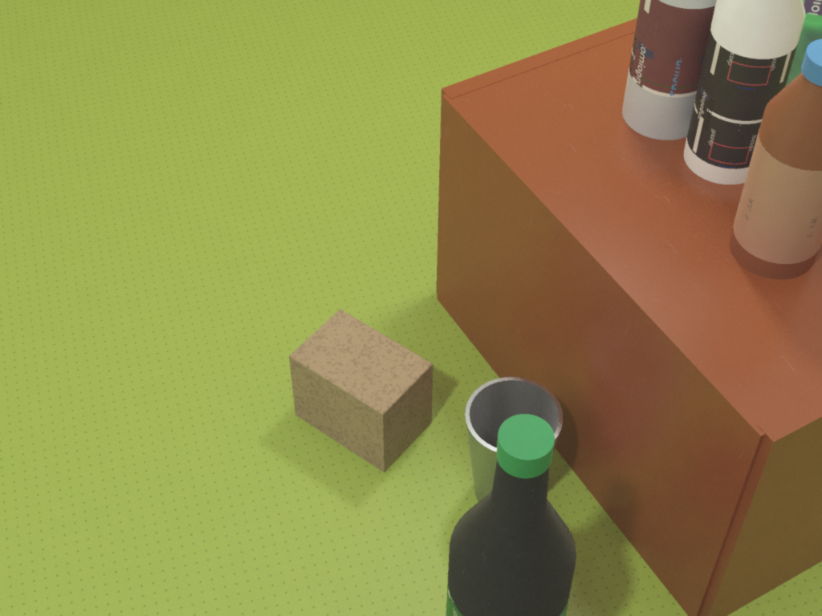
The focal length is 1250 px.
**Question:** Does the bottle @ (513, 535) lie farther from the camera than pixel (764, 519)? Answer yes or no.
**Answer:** No

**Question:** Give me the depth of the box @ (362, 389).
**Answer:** I'd estimate 963 mm.

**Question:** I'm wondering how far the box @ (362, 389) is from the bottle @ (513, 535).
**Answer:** Approximately 287 mm.

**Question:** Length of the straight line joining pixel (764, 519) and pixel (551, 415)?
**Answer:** Roughly 183 mm in a straight line.

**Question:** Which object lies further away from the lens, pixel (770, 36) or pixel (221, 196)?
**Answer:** It's pixel (221, 196).

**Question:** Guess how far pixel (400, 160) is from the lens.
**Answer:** It's roughly 1260 mm from the lens.

